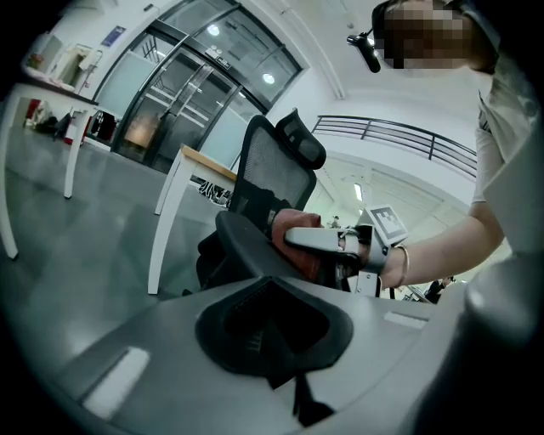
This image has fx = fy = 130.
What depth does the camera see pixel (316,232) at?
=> About 18cm.
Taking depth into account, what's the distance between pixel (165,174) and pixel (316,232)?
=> About 299cm.
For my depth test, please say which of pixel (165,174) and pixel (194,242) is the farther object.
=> Pixel (165,174).
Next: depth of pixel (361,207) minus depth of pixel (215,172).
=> About 492cm.
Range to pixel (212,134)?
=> About 229cm.
